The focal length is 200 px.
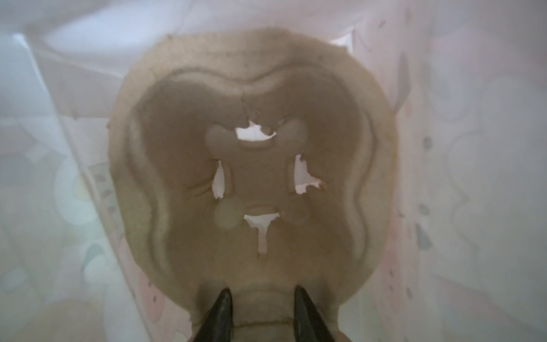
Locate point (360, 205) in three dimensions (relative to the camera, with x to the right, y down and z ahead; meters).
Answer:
(0.035, 0.013, 0.083)

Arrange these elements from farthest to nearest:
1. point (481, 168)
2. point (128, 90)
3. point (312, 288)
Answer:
point (481, 168) > point (312, 288) > point (128, 90)

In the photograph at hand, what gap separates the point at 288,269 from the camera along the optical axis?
99 mm

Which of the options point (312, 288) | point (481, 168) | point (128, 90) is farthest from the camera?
point (481, 168)

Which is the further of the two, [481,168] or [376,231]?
[481,168]

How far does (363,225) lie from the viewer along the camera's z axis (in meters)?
0.08

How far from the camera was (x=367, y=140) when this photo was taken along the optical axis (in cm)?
7.8

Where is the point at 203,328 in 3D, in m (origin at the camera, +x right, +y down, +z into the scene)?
(-0.024, 0.049, 0.063)

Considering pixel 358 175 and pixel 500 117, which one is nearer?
pixel 358 175

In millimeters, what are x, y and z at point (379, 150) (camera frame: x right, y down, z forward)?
(40, -7, 79)

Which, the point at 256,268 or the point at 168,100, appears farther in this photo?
the point at 256,268

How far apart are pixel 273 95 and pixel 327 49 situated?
0.86 inches

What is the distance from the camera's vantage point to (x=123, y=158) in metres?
0.07

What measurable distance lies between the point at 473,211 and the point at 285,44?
195mm

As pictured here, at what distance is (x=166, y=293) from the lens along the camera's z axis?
8.3 centimetres

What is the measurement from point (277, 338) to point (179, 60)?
4.38 inches

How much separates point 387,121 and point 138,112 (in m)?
0.09

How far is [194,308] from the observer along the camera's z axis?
81 millimetres

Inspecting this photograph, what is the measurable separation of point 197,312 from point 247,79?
8.9cm

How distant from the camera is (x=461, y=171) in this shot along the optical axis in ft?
0.56

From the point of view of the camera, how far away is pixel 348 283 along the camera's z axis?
0.09 m

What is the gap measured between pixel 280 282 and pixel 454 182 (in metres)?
0.17

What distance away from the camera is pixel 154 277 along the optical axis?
82 millimetres
